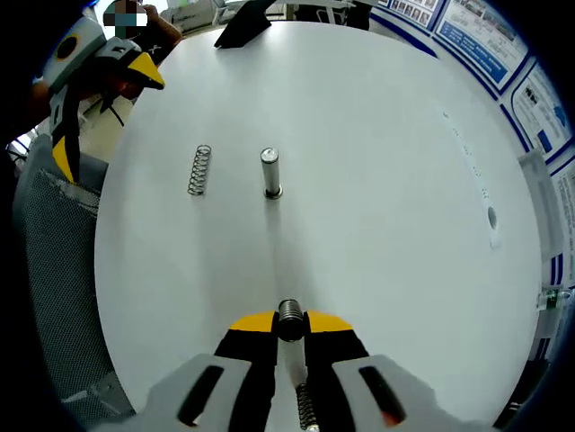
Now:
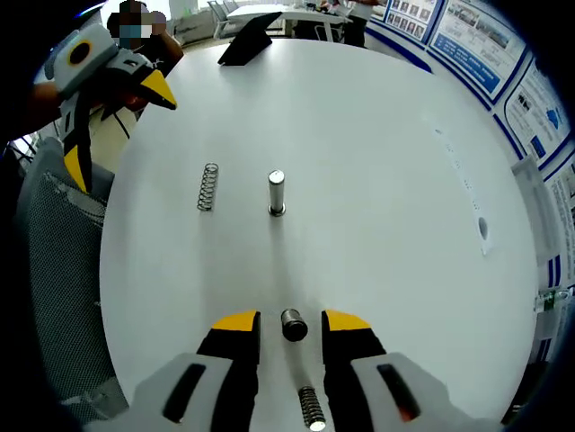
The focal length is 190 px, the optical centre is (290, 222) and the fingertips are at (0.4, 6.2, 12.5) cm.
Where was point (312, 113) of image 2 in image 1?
[312, 95]
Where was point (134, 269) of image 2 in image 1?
[130, 260]
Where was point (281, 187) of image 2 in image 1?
[276, 167]
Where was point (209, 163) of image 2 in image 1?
[201, 145]
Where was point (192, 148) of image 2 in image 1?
[187, 132]
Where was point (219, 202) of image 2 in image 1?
[211, 185]
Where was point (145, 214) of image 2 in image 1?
[138, 202]
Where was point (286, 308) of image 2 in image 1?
[285, 298]
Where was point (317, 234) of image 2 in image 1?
[318, 219]
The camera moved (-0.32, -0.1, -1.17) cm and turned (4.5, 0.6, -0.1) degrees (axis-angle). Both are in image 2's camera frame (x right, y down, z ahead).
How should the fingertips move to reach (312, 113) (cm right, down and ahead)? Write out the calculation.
Match in image 1: (312, 95)
Lens distortion: too large to triangulate
Estimated depth: about 24.2 cm
Right of the camera: about 3.1 cm
Down from the camera: about -15.7 cm
From the fingertips = (right, down, depth) - fingertips = (3.1, -15.7, 24.2) - (0.4, 6.2, 12.5) = (2.7, -21.9, 11.7) cm
Would closing now pinch that exact spot? no
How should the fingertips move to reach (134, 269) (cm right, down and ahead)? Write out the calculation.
Match in image 1: (130, 260)
Lens distortion: too large to triangulate
Estimated depth: about 15.1 cm
Right of the camera: about -17.3 cm
Down from the camera: about 5.2 cm
From the fingertips = (right, down, depth) - fingertips = (-17.3, 5.2, 15.1) - (0.4, 6.2, 12.5) = (-17.7, -1.0, 2.6) cm
Would closing now pinch that exact spot? no
